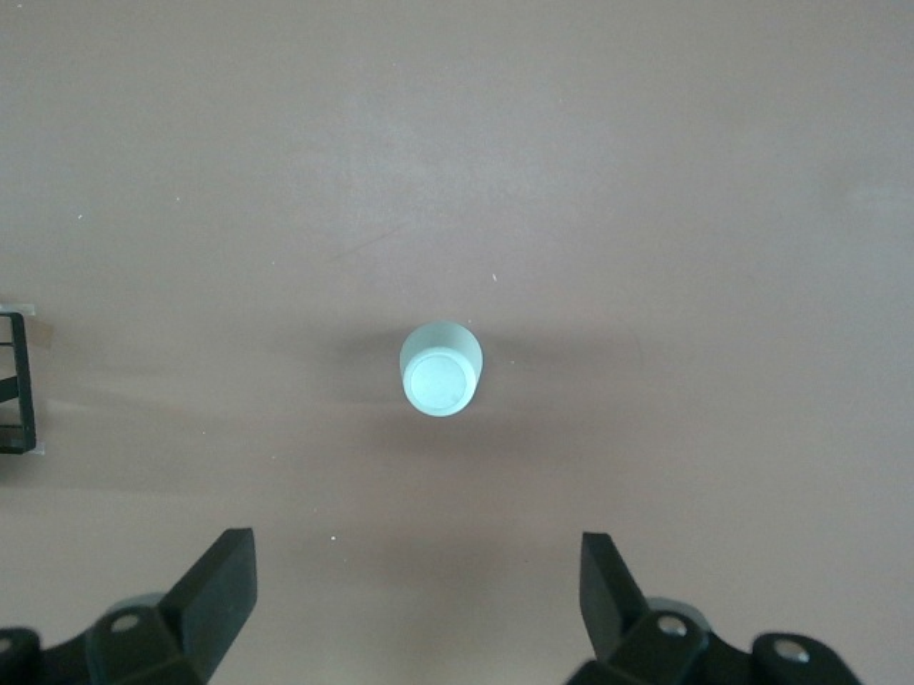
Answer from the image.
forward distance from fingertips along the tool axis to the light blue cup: 0.26 metres.
